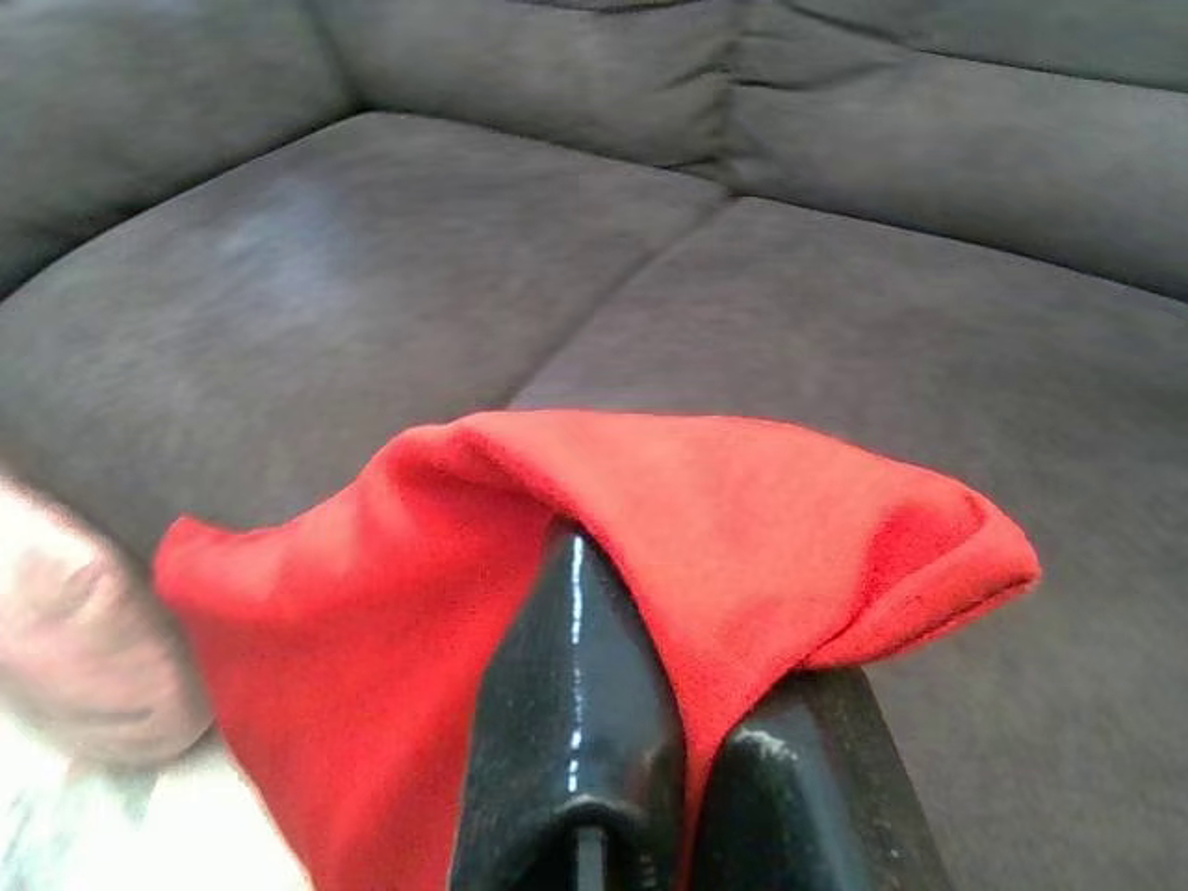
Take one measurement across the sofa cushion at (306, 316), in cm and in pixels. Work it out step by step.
Physical span ≈ 57.6 cm
Edges: (18, 469), (603, 159)
Apparent span = √((603 - 18)² + (469 - 159)²) = 662 px
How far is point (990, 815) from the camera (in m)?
0.29
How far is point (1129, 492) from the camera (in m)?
0.39
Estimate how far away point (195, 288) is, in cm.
60.8
